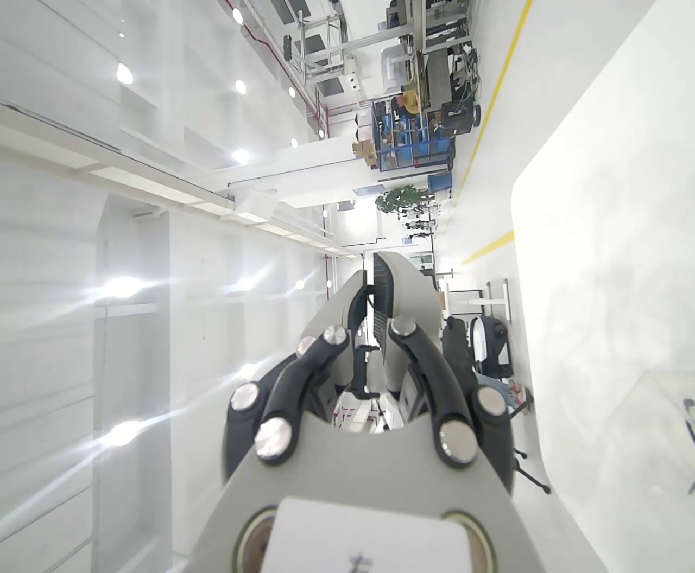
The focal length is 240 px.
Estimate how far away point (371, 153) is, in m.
5.016
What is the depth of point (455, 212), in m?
4.932
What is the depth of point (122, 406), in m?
3.187
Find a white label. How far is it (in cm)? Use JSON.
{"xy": [315, 536], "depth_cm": 4.7}
